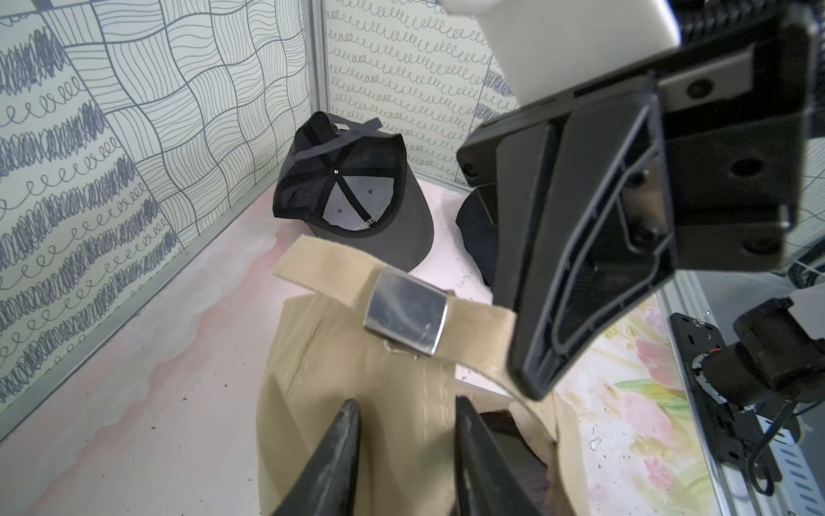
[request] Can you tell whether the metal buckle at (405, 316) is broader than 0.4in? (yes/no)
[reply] yes
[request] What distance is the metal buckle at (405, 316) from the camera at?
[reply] 0.08m
